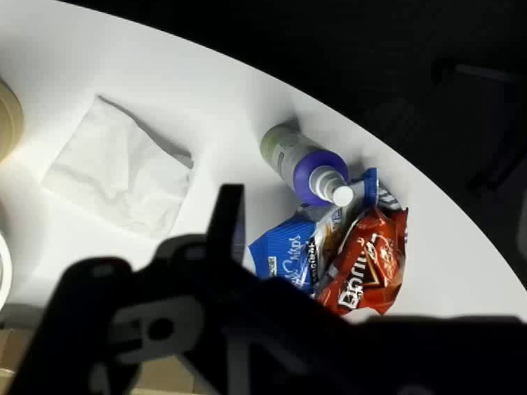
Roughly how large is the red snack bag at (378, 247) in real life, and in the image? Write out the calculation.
Actual span ≈ 12.6 cm
Endpoints: (349, 311), (397, 210)
Span in the image = √((397 - 349)² + (311 - 210)²) = 112 px
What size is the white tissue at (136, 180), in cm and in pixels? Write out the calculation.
Actual span ≈ 13.1 cm
Endpoints: (69, 140), (180, 207)
Span in the image = √((180 - 69)² + (207 - 140)²) = 130 px
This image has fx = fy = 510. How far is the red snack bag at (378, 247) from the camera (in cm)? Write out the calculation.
Depth = focal length × actual span / span in the image = 510 × 12.6 / 112 = 57.4 cm
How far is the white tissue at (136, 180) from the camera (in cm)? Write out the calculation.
Depth = focal length × actual span / span in the image = 510 × 13.1 / 130 = 51.4 cm
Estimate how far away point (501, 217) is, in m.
1.65
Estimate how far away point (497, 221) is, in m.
1.65
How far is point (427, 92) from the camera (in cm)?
151.7
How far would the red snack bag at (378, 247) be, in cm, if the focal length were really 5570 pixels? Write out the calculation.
Depth = focal length × actual span / span in the image = 5570 × 12.6 / 112 = 626.6 cm
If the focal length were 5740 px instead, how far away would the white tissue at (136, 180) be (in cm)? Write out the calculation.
Depth = focal length × actual span / span in the image = 5740 × 13.1 / 130 = 578.4 cm
